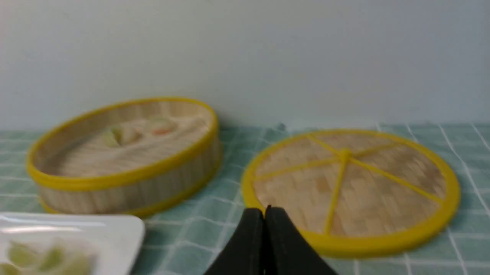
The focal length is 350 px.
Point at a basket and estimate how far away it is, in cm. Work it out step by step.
Pixel: (126, 183)
Edges: (34, 180), (220, 141)
Size in pixels = √((220 - 34)² + (180 - 141)²) = 190 px
Physical size ≈ 23.5 cm
Depth = focal length × physical size / size in pixels = 350 × 23.5 / 190 = 43.3 cm
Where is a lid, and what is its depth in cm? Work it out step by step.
Pixel: (352, 191)
Edges: (242, 193), (460, 193)
Size in pixels = 460 - 242 = 218 px
Physical size ≈ 23.8 cm
Depth = focal length × physical size / size in pixels = 350 × 23.8 / 218 = 38.2 cm
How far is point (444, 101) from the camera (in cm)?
54.6
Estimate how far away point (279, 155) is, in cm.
48.6
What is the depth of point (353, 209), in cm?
36.2
